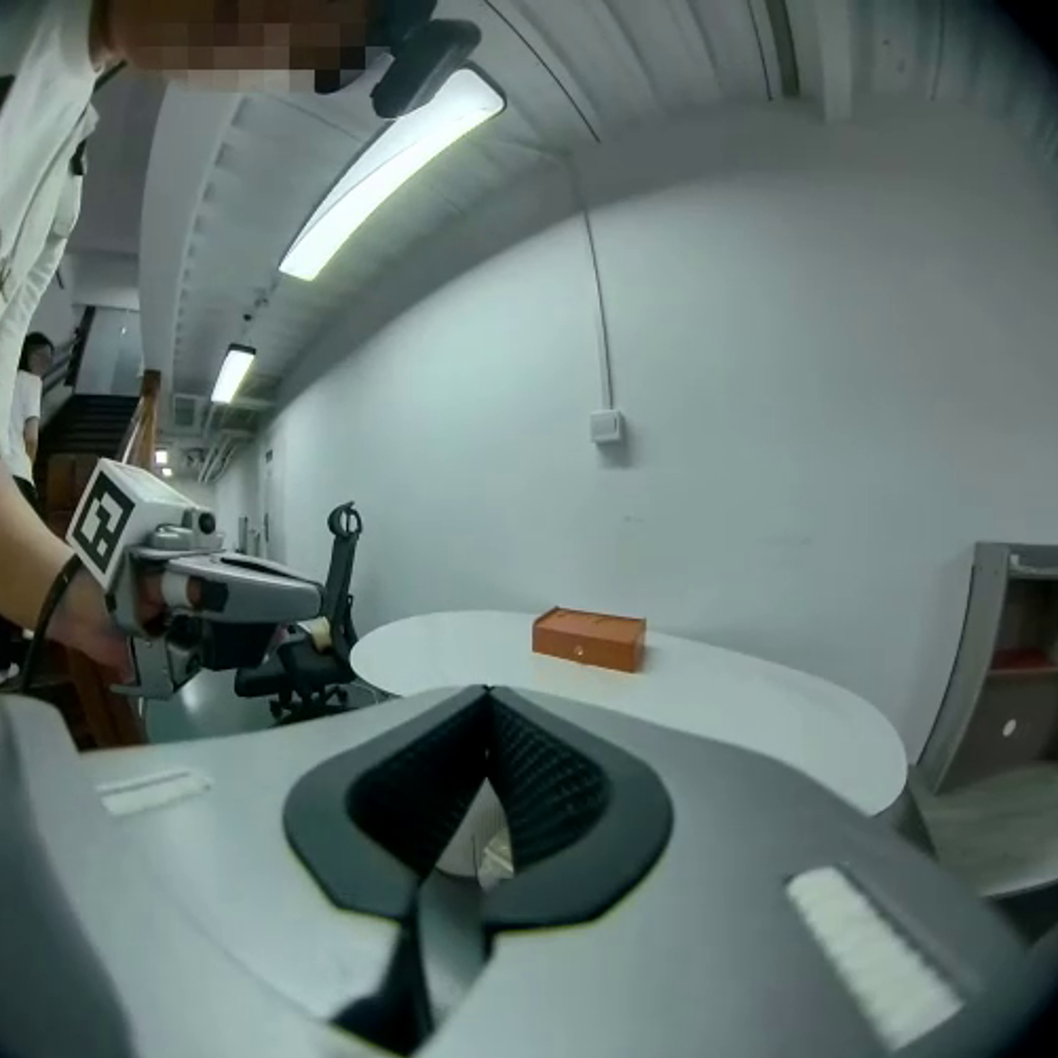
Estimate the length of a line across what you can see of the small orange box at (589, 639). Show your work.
Real size ~ 25.6 cm
Opposite edges: (532, 631), (643, 647)
Size in pixels = sqrt((643 - 532)**2 + (647 - 631)**2) = 112 px
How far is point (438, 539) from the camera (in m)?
1.385
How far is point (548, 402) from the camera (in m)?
1.002
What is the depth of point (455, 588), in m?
1.339
